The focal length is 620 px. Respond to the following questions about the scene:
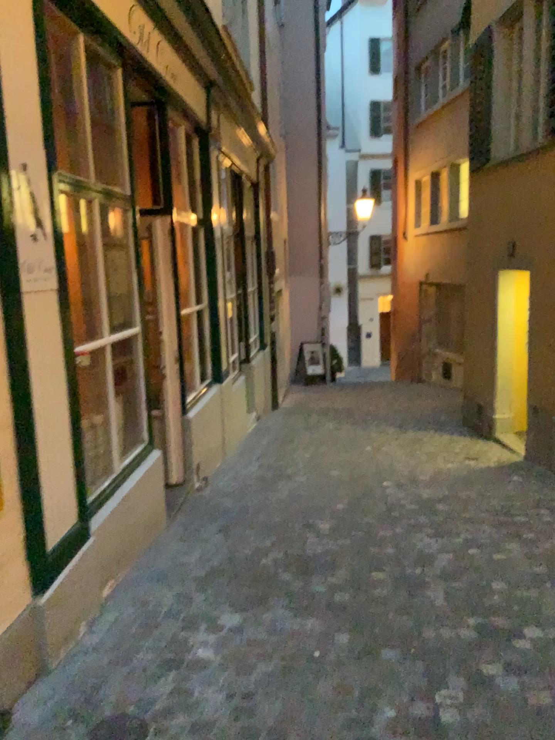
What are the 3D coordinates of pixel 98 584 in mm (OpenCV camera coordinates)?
(-821, 1024, 2842)

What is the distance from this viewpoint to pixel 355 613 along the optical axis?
2867 mm

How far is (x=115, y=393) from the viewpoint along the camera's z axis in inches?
137

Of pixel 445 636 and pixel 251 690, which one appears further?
pixel 445 636

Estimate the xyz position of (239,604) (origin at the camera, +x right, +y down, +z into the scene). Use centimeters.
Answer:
(-17, 115, 292)

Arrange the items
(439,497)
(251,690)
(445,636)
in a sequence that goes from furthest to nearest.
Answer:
(439,497), (445,636), (251,690)

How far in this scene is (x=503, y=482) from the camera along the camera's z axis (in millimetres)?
4973

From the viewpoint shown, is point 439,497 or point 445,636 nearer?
point 445,636

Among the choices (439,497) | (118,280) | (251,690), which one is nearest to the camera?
(251,690)

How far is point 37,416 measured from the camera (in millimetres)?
2293

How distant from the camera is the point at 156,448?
4.57 m

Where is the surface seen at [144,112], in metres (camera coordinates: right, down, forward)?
(-0.96, -1.81, 4.48)

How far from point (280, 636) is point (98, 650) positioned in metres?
0.75

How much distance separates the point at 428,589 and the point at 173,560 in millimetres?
1389

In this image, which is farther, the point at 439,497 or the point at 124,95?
the point at 439,497

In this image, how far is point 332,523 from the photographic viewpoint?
4176 mm

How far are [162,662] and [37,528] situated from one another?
71 cm

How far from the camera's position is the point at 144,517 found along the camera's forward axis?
3.69m

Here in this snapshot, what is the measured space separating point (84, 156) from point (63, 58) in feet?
1.26

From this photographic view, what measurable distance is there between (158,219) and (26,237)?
2660mm

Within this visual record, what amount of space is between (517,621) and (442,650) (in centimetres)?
46

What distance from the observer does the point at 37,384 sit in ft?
7.54

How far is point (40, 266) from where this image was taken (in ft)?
7.46
